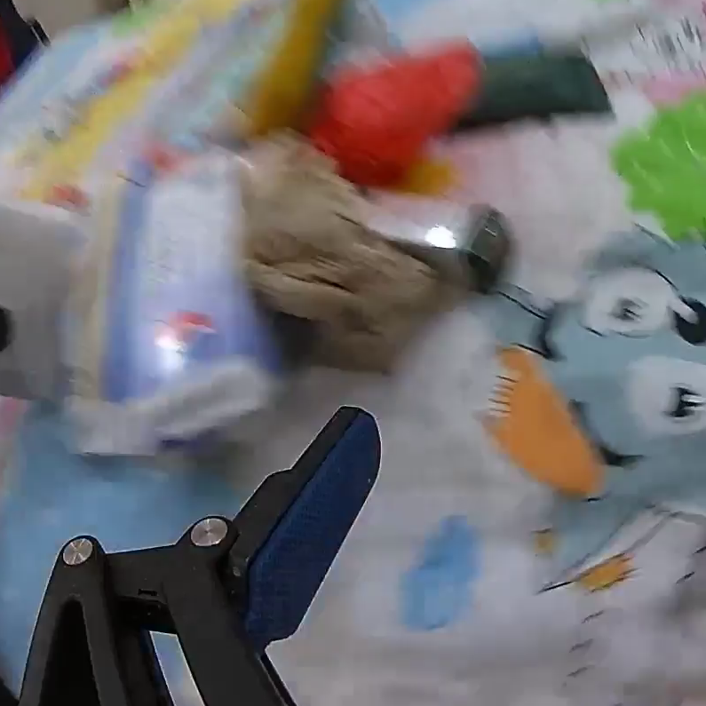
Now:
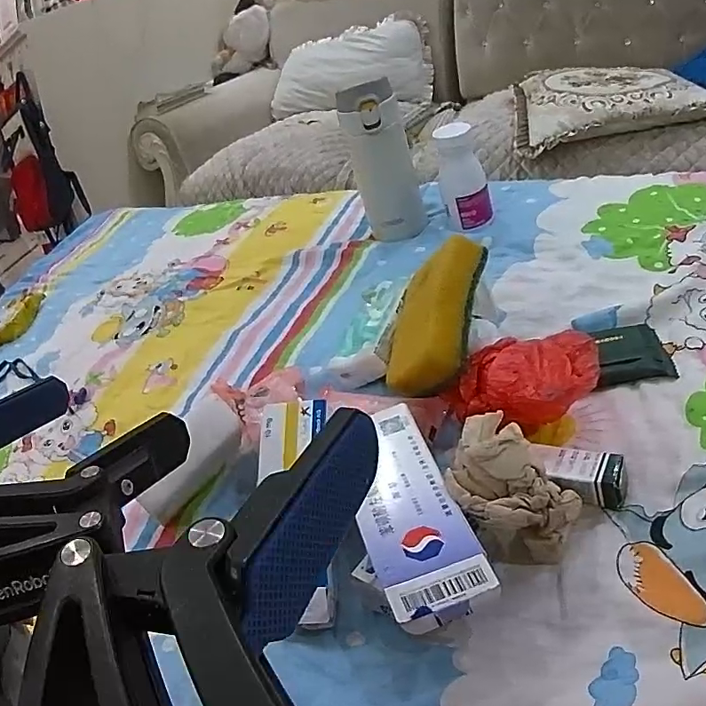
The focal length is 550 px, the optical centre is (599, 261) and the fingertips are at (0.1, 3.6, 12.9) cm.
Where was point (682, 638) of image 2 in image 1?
[553, 515]
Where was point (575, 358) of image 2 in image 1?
[448, 74]
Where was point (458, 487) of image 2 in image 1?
[246, 251]
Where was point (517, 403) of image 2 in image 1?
[361, 137]
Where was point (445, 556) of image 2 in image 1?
[205, 356]
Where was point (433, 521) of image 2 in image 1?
[205, 304]
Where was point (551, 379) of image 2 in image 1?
[410, 102]
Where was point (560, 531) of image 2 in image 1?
[384, 321]
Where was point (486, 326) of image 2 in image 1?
[364, 53]
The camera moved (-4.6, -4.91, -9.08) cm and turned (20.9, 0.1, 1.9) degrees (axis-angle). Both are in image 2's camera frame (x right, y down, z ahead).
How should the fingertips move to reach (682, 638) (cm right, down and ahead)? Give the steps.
Same point in image 1: (553, 515)
Lens distortion: too large to triangulate
Depth by eye ≈ 19.4 cm
Right of the camera ≈ 3.6 cm
Down from the camera ≈ 16.3 cm
From the fingertips = (right, down, depth) − fingertips = (3.6, 16.3, 19.4) − (0.1, 3.6, 12.9) = (3.5, 12.7, 6.5) cm
Would closing now pinch that exact spot? no
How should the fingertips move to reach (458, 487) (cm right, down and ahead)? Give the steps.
Same point in image 1: (246, 251)
Lens distortion: too large to triangulate
Depth by eye ≈ 22.3 cm
Right of the camera ≈ -6.2 cm
Down from the camera ≈ 10.0 cm
From the fingertips = (right, down, depth) − fingertips = (-6.2, 10.0, 22.3) − (0.1, 3.6, 12.9) = (-6.3, 6.4, 9.4) cm
Would closing now pinch that exact spot? no
